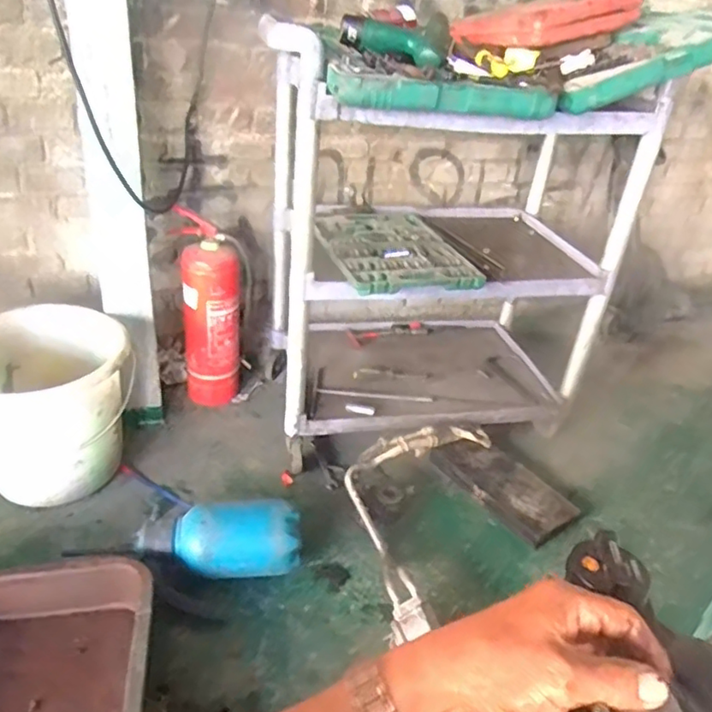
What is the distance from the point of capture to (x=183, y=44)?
4.078 ft

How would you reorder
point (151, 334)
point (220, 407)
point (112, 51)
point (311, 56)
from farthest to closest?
point (220, 407)
point (151, 334)
point (112, 51)
point (311, 56)

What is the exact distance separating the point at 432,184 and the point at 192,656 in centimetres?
123.5

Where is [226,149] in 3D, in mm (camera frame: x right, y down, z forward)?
(-299, -477, 1393)

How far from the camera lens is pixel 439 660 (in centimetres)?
31.7

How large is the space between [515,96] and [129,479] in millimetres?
1034

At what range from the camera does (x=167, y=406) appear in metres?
1.484

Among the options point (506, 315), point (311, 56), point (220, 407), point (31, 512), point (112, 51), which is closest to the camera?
point (311, 56)

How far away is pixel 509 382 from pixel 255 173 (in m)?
0.790

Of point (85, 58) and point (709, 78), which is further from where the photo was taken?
point (709, 78)

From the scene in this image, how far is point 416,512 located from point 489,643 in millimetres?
966

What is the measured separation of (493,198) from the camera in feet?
5.526

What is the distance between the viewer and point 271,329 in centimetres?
159.8

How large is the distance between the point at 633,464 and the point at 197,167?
1207mm

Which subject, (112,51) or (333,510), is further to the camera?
(333,510)

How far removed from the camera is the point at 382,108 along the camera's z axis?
3.059ft

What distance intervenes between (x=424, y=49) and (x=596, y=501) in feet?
3.226

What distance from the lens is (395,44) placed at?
40.14 inches

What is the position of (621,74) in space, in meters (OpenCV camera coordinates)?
(0.418, -0.442, 0.951)

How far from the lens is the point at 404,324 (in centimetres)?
166.4

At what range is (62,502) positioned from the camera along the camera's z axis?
3.871 feet

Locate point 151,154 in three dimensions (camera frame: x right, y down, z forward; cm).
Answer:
(-44.4, -43.7, 130.8)

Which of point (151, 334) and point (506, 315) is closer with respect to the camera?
point (151, 334)
